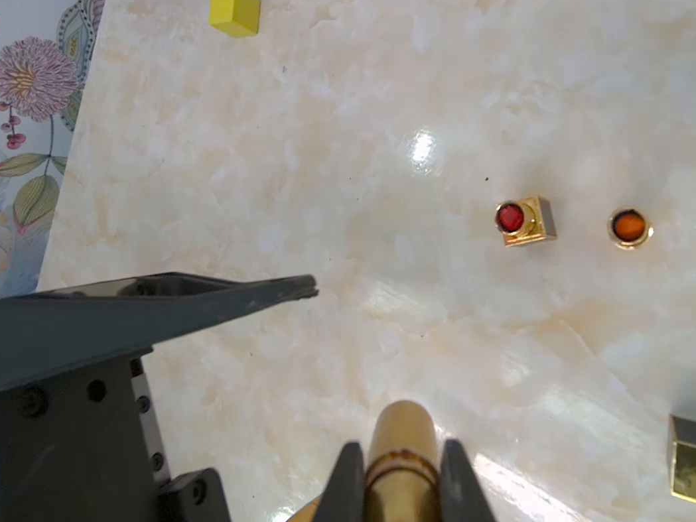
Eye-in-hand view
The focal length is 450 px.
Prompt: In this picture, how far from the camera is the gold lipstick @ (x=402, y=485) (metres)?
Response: 0.087

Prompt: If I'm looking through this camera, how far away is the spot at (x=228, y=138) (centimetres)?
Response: 41.1

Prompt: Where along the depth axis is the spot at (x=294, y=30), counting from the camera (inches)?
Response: 14.5

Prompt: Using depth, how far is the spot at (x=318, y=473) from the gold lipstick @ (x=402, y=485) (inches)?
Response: 11.3

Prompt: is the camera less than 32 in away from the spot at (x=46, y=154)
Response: yes

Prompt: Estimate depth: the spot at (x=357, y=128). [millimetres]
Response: 331

